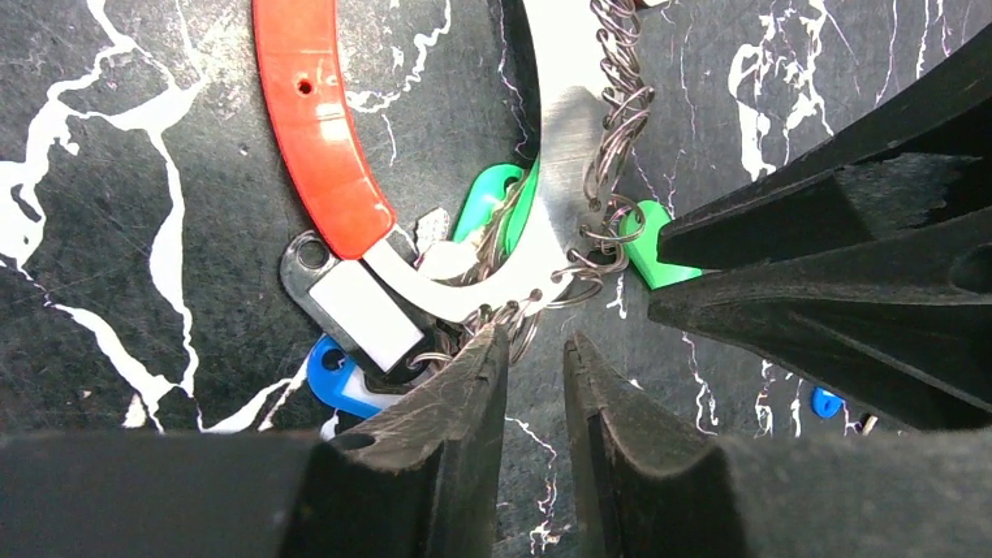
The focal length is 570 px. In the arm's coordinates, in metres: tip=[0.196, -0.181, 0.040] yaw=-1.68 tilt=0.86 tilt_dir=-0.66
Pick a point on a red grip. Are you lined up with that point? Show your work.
Red grip: at (350, 212)
Going straight down, the gripper lands at: (488, 316)
Gap right in the image ≈ -0.041 m
Gap up in the image ≈ 0.034 m
Image right, in the arm's axes = (cos(yaw), sin(yaw)) = (cos(-1.68), sin(-1.68)) = (-0.109, -0.994)
Image up, in the arm's axes = (-sin(yaw), cos(yaw)) = (0.994, -0.109)
Move = gap right × image right + gap up × image up = -0.041 × (-0.109, -0.994) + 0.034 × (0.994, -0.109) = (0.038, 0.037) m
New position = tip + move = (0.196, -0.181) + (0.038, 0.037) = (0.234, -0.144) m
Length of the move = √(0.038² + 0.037²) = 0.053 m
Lined up (within 0.02 m)? 0.053 ≥ 0.02, so no
